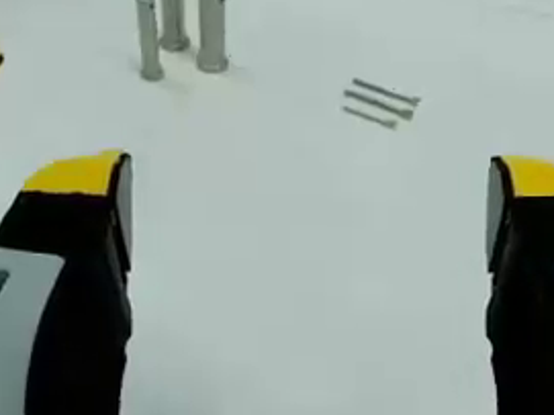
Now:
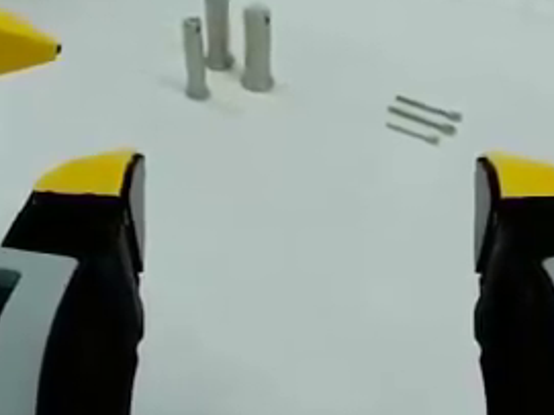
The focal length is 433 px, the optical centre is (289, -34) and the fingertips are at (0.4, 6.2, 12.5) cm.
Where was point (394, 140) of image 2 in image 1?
[352, 124]
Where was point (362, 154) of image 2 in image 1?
[321, 139]
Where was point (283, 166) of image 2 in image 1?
[237, 148]
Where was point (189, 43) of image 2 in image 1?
[143, 23]
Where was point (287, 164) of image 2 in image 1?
[241, 146]
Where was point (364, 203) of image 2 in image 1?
[320, 187]
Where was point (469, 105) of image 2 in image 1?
[428, 90]
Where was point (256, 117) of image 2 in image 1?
[212, 99]
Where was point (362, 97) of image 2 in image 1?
[320, 80]
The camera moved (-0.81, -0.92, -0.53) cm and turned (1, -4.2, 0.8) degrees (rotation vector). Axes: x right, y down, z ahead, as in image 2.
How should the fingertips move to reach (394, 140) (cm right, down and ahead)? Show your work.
Match in image 1: (352, 124)
Lens distortion: too large to triangulate
Depth by eye: about 27.1 cm
Right of the camera: about 7.1 cm
Down from the camera: about 11.8 cm
Offset = (right, down, depth) - fingertips = (7.1, 11.8, 27.1) - (0.4, 6.2, 12.5) = (6.7, 5.6, 14.6) cm
If I closed now, would that point be between the fingertips? no
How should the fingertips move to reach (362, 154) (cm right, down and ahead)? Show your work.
Match in image 1: (321, 139)
Lens distortion: too large to triangulate
Depth by eye: about 25.9 cm
Right of the camera: about 4.8 cm
Down from the camera: about 12.2 cm
Offset = (right, down, depth) - fingertips = (4.8, 12.2, 25.9) - (0.4, 6.2, 12.5) = (4.4, 6.0, 13.4) cm
If I closed now, would that point be between the fingertips? no
